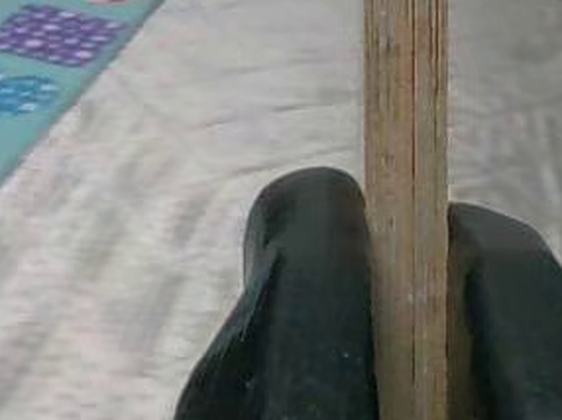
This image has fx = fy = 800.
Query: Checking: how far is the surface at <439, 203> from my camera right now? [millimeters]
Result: approx. 83 millimeters
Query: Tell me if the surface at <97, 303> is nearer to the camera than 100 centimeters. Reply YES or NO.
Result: YES
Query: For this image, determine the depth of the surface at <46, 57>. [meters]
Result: approx. 0.910 meters
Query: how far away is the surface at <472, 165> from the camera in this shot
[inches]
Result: approx. 33.5 inches
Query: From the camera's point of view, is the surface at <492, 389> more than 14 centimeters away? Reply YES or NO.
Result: NO
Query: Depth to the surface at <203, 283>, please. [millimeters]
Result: approx. 648 millimeters
